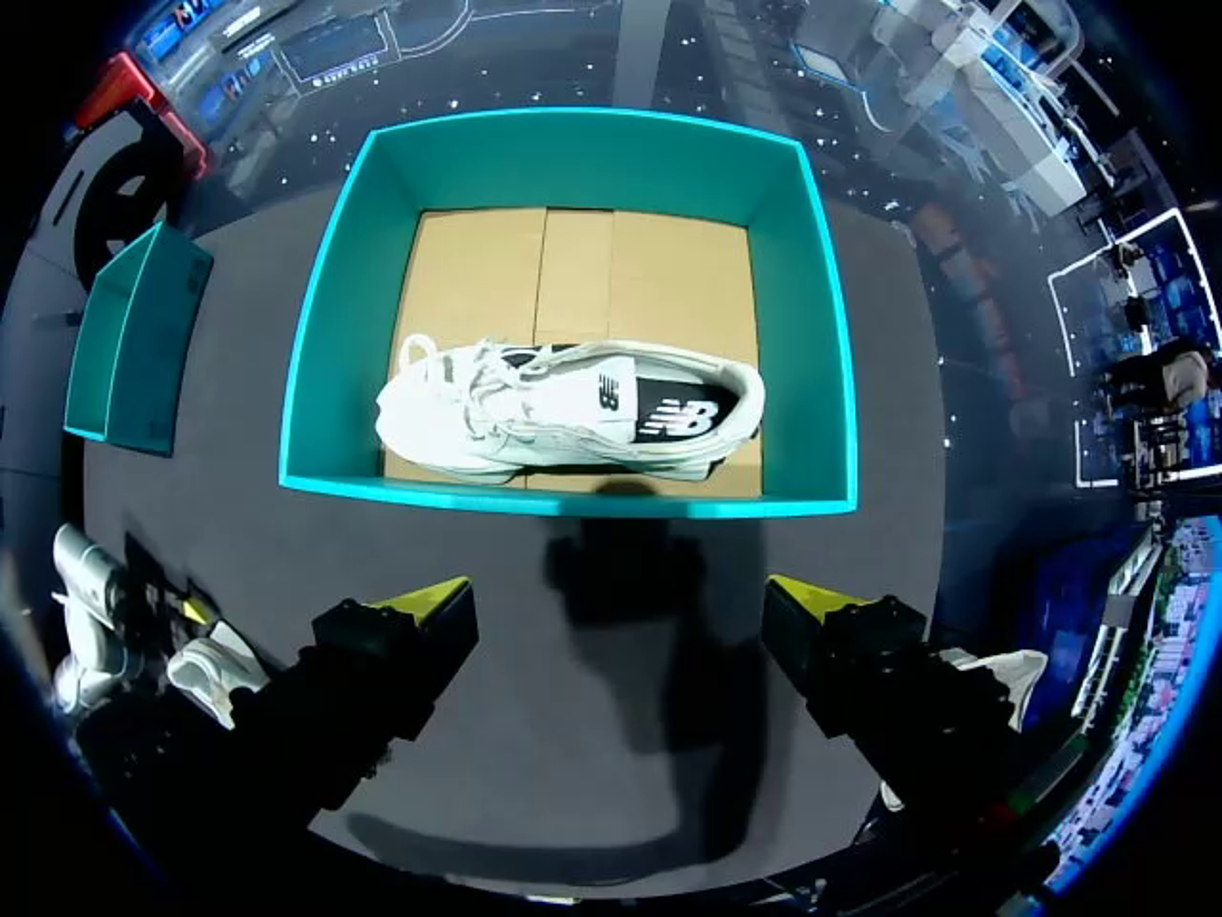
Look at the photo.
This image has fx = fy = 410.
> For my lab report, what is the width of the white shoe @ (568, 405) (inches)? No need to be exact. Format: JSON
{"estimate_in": 3}
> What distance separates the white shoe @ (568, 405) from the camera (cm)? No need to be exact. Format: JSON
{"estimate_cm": 25}
